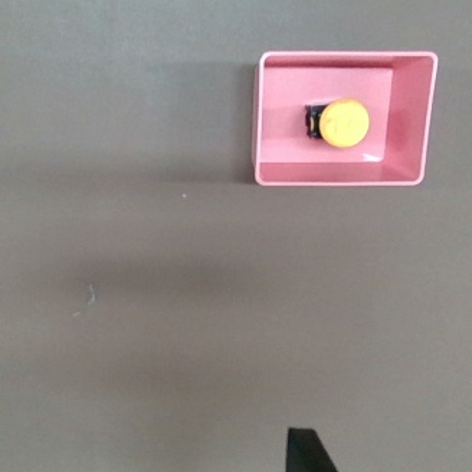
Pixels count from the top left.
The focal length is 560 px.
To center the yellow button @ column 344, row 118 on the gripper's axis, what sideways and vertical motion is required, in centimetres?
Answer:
right 15.8 centimetres, up 12.3 centimetres
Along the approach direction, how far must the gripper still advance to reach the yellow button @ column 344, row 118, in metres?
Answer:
0.296 metres
